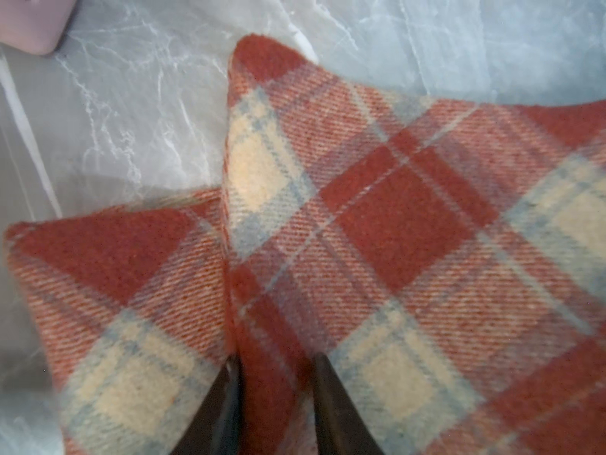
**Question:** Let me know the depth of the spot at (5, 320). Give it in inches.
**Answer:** approx. 3.5 in

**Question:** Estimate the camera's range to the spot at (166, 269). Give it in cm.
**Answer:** approx. 9.2 cm

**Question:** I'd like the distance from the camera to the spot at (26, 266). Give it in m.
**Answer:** approx. 0.074 m

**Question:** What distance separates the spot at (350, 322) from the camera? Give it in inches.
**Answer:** approx. 4.0 in

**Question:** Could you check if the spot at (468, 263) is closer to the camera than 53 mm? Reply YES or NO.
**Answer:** NO

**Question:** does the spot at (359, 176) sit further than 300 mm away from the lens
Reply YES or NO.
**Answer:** NO

